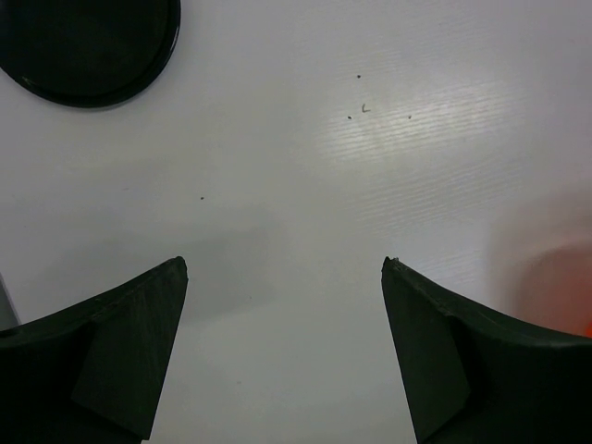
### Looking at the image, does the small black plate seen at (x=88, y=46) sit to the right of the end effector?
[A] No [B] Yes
A

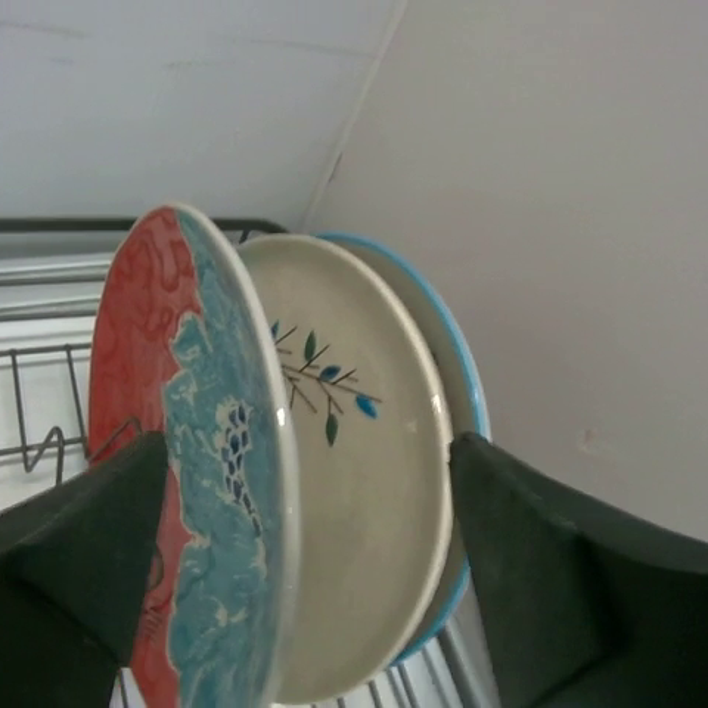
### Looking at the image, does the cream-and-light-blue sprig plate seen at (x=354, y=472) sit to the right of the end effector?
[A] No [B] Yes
B

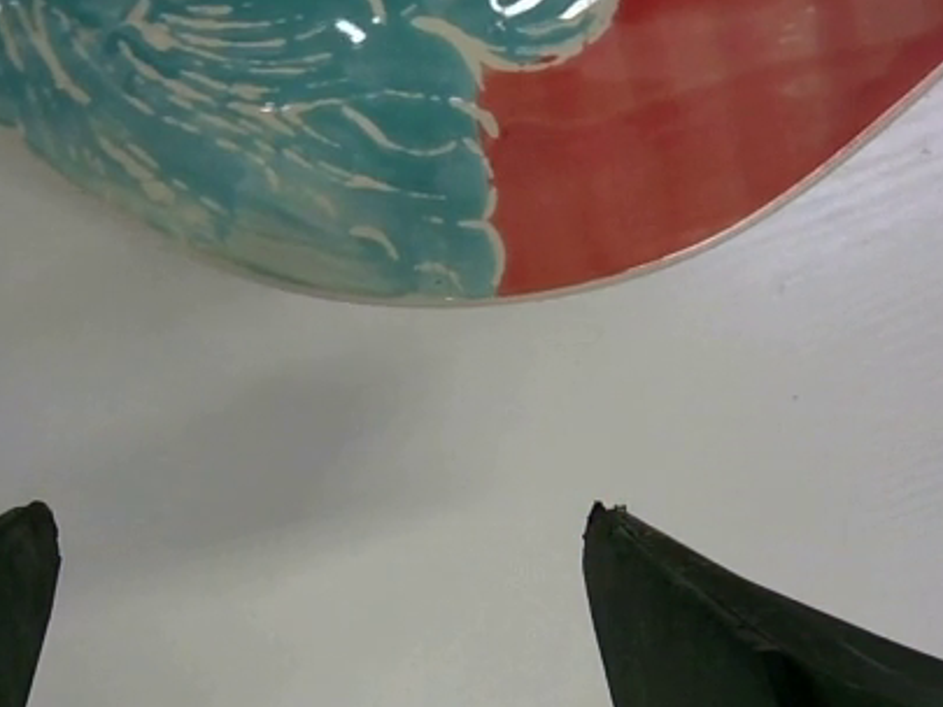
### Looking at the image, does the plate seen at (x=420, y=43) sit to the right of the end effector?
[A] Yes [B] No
A

